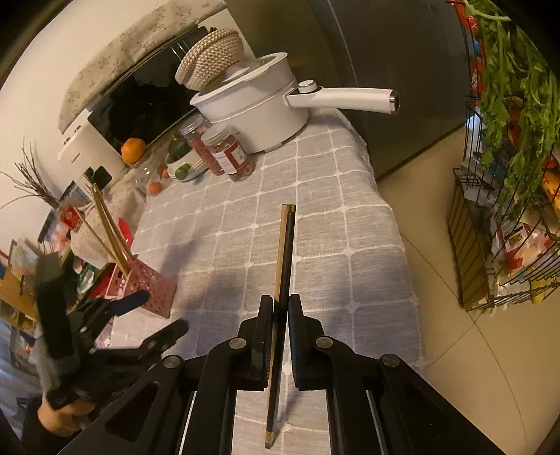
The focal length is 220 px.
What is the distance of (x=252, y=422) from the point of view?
0.607 ft

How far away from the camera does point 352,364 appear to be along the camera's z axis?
65 millimetres

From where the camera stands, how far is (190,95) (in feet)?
1.601

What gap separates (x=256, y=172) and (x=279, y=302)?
0.353 meters

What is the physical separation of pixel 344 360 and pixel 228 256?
0.288m

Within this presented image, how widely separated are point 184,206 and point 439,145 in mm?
956

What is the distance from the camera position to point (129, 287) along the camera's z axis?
10.05 inches

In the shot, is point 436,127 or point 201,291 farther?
point 436,127

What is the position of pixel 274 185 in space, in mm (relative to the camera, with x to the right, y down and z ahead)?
(-13, -108, 375)

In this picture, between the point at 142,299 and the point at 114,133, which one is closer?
the point at 142,299

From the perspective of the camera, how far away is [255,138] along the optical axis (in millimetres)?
398

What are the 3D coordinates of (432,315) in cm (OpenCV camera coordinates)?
(37.4, 17.3, 41.9)

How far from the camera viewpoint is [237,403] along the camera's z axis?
0.206 meters

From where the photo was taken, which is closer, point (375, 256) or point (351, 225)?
point (375, 256)

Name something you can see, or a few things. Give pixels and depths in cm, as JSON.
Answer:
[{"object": "long handle", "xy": [353, 99], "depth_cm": 26.9}, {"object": "orange", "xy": [133, 150], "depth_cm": 44.0}]

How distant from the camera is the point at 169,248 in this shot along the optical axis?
0.408 m

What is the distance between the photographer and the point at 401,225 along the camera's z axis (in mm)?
563

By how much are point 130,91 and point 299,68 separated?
0.487m
